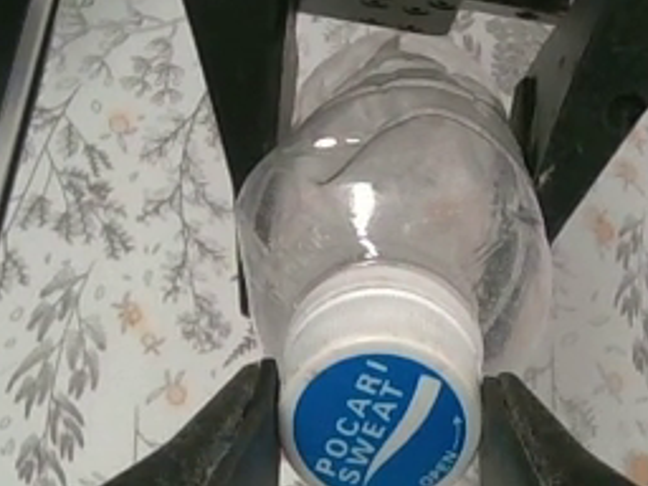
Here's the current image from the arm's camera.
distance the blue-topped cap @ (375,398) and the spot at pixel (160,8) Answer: Roughly 16.8 in in a straight line.
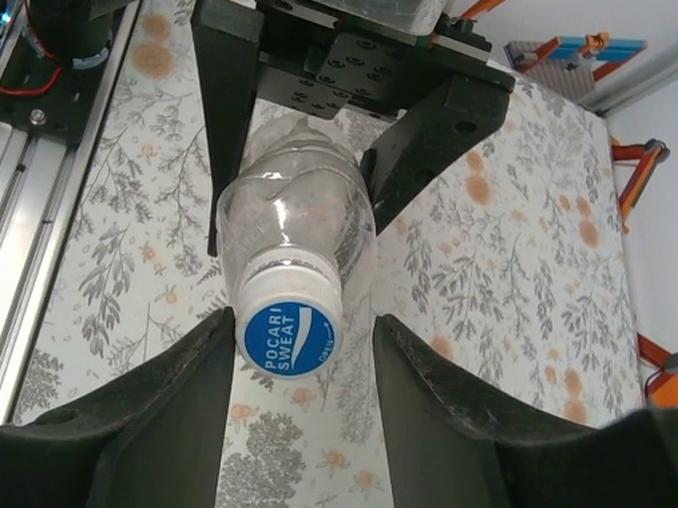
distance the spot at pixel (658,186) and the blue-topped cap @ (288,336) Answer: Roughly 33.0 in in a straight line.
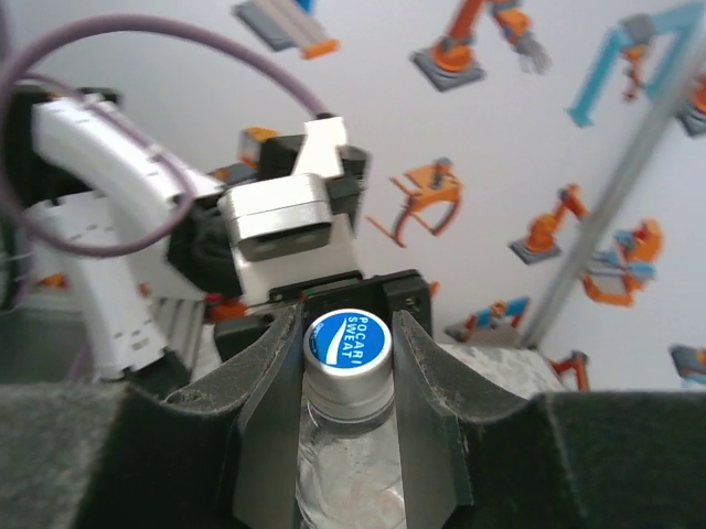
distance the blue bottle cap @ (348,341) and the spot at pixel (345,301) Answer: Roughly 4.0 in in a straight line.
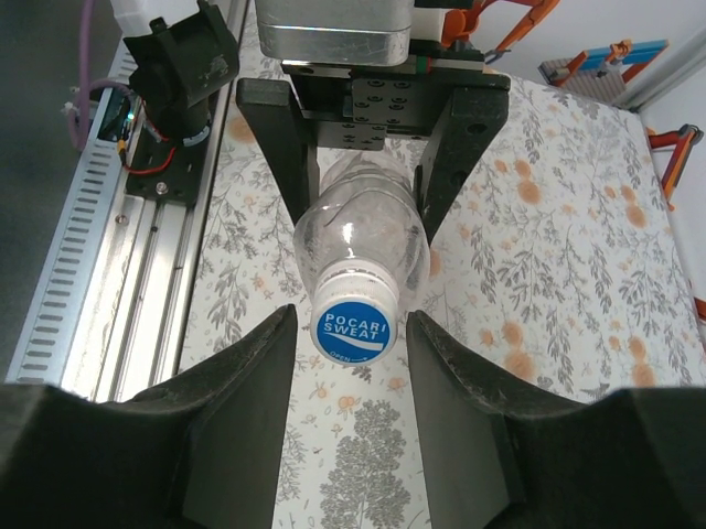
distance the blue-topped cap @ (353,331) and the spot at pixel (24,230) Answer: Roughly 16.2 in in a straight line.
